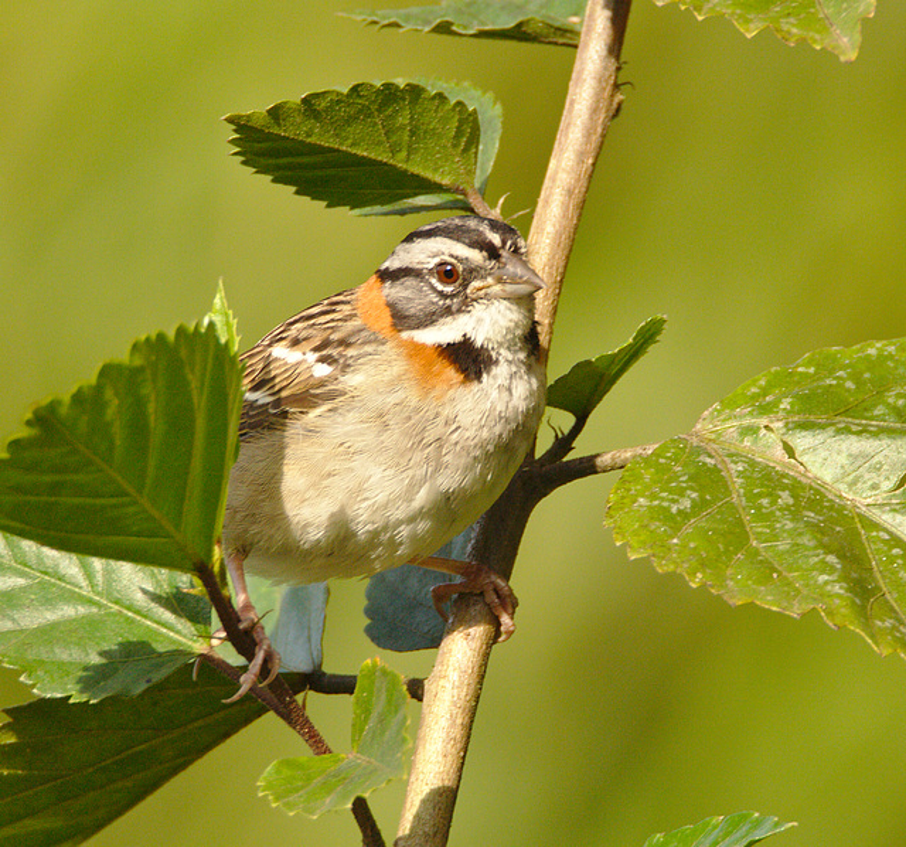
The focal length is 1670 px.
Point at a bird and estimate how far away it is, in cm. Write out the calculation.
Pixel: (388, 419)
Opposite edges: (239, 696), (511, 228)
Apparent span = sqrt((511 - 239)^2 + (696 - 228)^2) = 541 px
Real span: about 10.5 cm
Depth = focal length * real span / apparent span = 1670 * 10.5 / 541 = 32.4 cm
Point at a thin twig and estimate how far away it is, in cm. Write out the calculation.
Pixel: (350, 681)
Opposite edges: (303, 677), (423, 689)
Apparent span = sqrt((423 - 303)^2 + (689 - 677)^2) = 121 px
Real span: about 2.1 cm
Depth = focal length * real span / apparent span = 1670 * 2.1 / 121 = 29.0 cm
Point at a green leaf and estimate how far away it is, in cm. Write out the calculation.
Pixel: (364, 145)
Opposite edges: (231, 142), (477, 148)
Apparent span = sqrt((477 - 231)^2 + (148 - 142)^2) = 246 px
Real span: about 4.3 cm
Depth = focal length * real span / apparent span = 1670 * 4.3 / 246 = 29.2 cm
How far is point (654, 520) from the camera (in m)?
0.25
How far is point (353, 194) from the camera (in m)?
0.30
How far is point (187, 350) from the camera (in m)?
0.21
